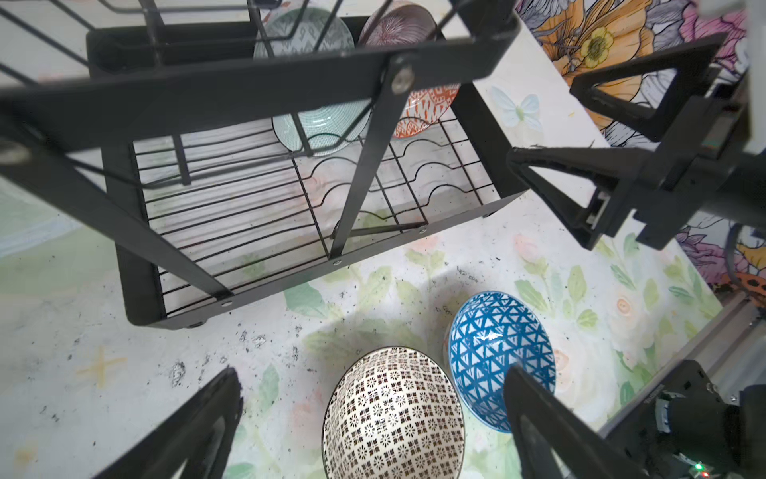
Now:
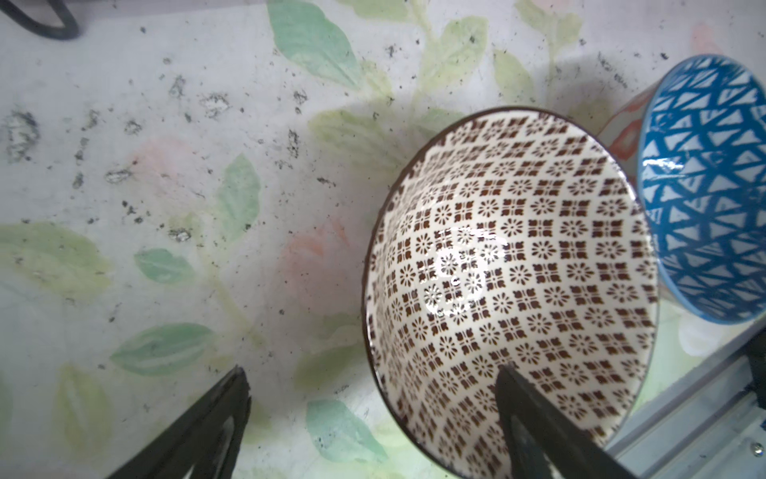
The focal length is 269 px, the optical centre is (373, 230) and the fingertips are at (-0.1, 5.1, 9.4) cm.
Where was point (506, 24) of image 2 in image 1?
[401, 265]
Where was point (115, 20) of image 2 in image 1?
[219, 314]
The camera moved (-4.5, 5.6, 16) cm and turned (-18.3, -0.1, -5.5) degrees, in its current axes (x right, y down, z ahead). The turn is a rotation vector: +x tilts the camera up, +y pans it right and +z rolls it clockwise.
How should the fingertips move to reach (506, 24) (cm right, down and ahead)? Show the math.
In image 1: (401, 265)
Lens distortion: small, but non-square pixels can throw off triangulation
Depth ≈ 16.4 cm
Right of the camera ≈ 8.2 cm
Down from the camera ≈ -11.8 cm
From the fingertips = (right, down, depth) - fingertips = (8.2, -11.8, 16.4) - (-0.1, 5.1, 9.4) = (8.3, -16.9, 7.0) cm
Would closing now pinch that exact spot? no
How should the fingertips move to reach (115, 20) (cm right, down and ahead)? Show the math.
In image 1: (219, 314)
Lens distortion: small, but non-square pixels can throw off triangulation
Depth ≈ 11.2 cm
Right of the camera ≈ -10.8 cm
Down from the camera ≈ -8.2 cm
From the fingertips = (right, down, depth) - fingertips = (-10.8, -8.2, 11.2) - (-0.1, 5.1, 9.4) = (-10.7, -13.3, 1.8) cm
Would closing now pinch that exact spot? no
